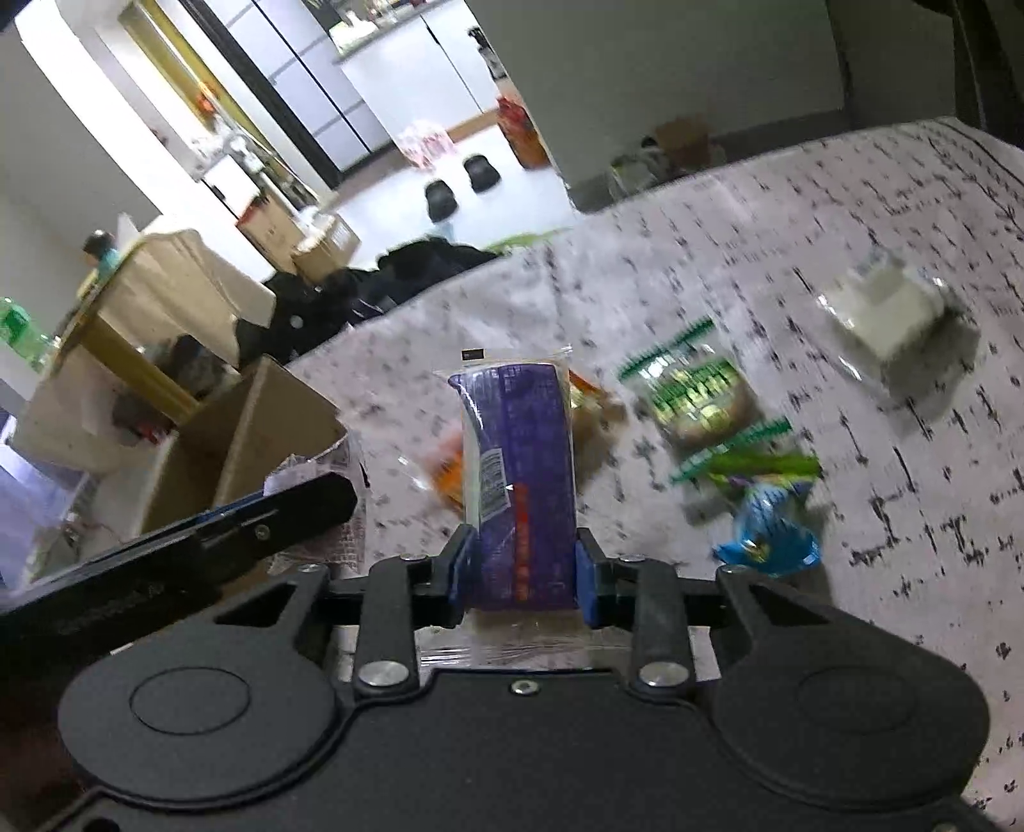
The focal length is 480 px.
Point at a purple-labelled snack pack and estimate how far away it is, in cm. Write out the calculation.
Location: (517, 437)
Edges: (464, 491), (573, 481)
Apparent size = √((573 - 464)² + (491 - 481)²) = 109 px
True size ≈ 3.4 cm
Distance = focal length · true size / apparent size = 480 · 3.4 / 109 = 15.0 cm
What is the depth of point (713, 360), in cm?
23.2
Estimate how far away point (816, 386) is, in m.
0.213
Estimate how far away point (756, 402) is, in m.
0.226
